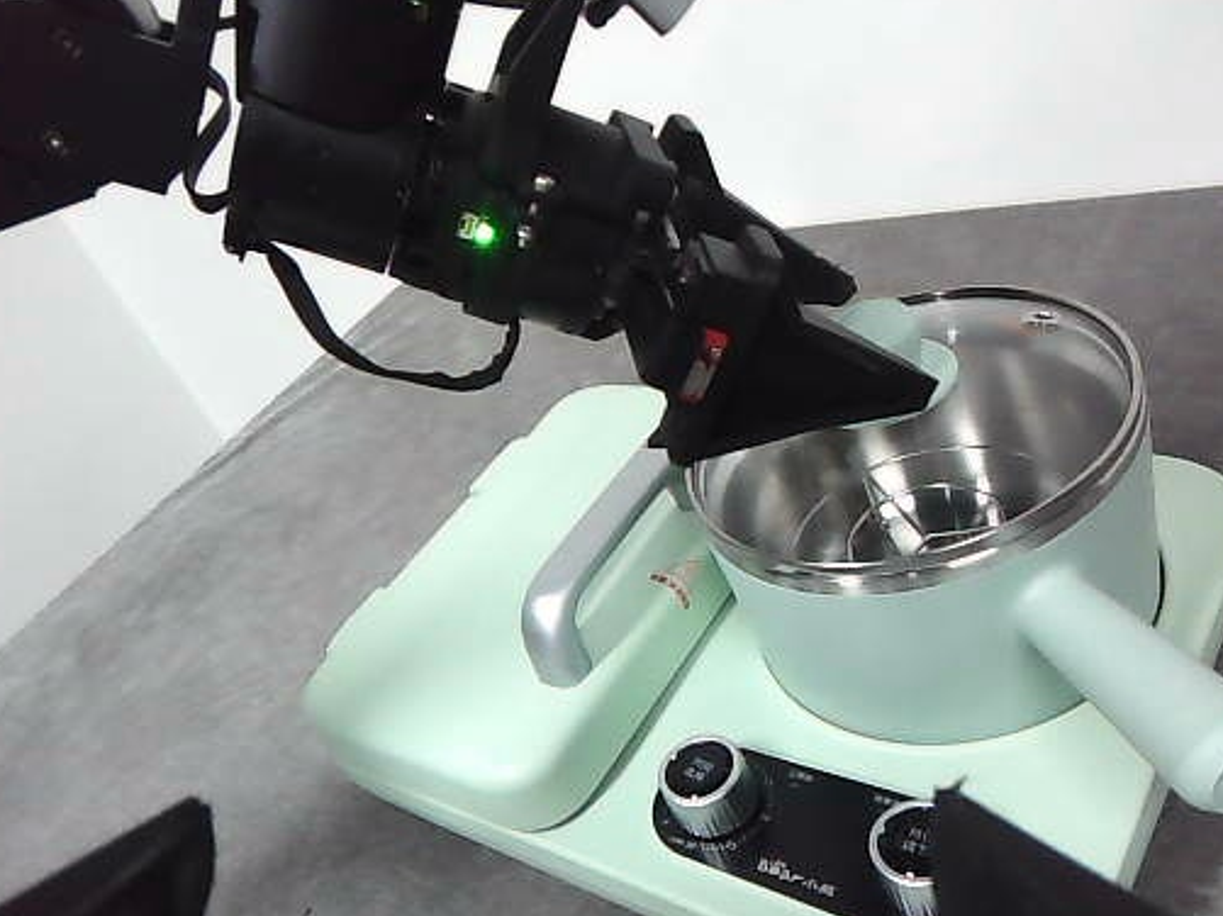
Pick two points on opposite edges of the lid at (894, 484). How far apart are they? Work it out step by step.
Real size ≈ 15.0 cm
Endpoints: (772, 582), (1105, 318)
Size in the image = √((1105 - 772)² + (582 - 318)²) = 425 px
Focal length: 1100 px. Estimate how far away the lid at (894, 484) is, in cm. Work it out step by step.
Distance from the camera = focal length · real size / size in the image = 1100 · 15.0 / 425 = 38.8 cm
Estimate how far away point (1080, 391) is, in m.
0.374
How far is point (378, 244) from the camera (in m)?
0.314
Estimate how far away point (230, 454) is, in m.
0.993
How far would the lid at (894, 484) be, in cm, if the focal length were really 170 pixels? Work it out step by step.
Distance from the camera = focal length · real size / size in the image = 170 · 15.0 / 425 = 6.0 cm
